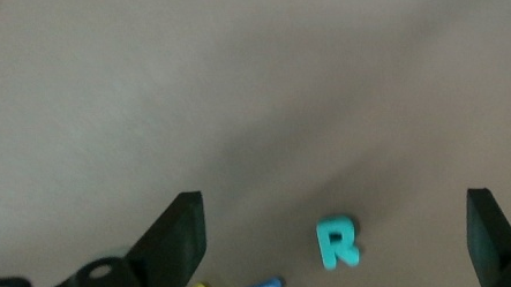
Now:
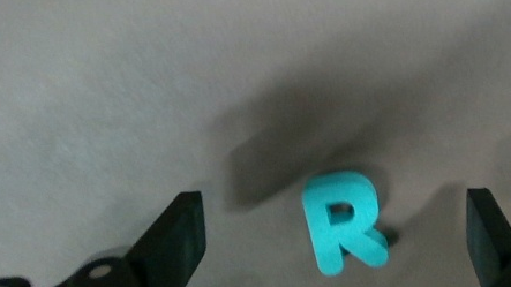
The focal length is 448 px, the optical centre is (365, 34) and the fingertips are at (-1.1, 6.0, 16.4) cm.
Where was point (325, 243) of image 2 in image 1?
[327, 252]
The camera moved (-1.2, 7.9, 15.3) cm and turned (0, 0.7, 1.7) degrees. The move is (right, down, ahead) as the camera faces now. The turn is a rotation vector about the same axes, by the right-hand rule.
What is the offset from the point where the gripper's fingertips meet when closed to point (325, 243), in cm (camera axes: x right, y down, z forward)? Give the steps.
In image 1: (327, 252)
Lens distortion: small, but the point shifts too little to triangulate reliably
Depth by eye ≈ 16.0 cm
Right of the camera = (x − centre x) × depth / focal length = (325 − 365) × 16.0 / 448 = -1.4 cm
Down from the camera = (y − centre y) × depth / focal length = (243 − 34) × 16.0 / 448 = 7.5 cm
From the fingertips = (right, down, depth) − fingertips = (-1.4, 7.5, 16.0) − (-1.1, 6.0, 16.4) = (-0.3, 1.5, -0.4) cm
If I closed now, would that point be between the fingertips? maybe
